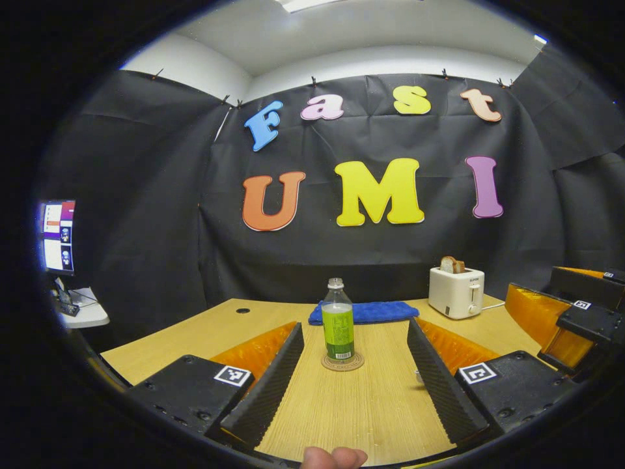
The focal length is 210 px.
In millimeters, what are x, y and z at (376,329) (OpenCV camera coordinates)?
(154, 279, 462)

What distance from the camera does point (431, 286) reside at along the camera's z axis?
0.57 metres

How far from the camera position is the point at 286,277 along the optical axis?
777 millimetres

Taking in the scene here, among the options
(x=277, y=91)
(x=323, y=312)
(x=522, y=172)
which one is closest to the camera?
(x=323, y=312)

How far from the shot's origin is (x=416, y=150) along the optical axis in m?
0.69

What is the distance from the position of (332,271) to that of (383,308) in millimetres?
235

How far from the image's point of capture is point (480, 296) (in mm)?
397

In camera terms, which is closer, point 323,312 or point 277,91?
point 323,312

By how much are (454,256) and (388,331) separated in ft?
1.38

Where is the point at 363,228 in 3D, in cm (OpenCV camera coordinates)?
(17.9, -2.5, 71.4)

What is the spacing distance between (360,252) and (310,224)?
8.61 inches

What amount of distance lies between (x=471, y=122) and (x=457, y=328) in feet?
3.23

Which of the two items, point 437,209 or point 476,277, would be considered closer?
point 476,277

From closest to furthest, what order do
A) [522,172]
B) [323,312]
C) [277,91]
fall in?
[323,312] → [522,172] → [277,91]

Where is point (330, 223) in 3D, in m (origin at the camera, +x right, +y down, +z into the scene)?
(0.064, -0.047, 0.751)

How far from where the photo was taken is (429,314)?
50.4cm

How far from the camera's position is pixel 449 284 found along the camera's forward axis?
0.46m

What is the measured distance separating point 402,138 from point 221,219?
87.7 centimetres

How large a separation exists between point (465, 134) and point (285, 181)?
0.84 meters

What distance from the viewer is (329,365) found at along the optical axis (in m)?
0.32

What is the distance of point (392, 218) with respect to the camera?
2.261ft

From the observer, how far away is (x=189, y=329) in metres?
0.46

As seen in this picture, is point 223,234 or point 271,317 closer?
point 271,317
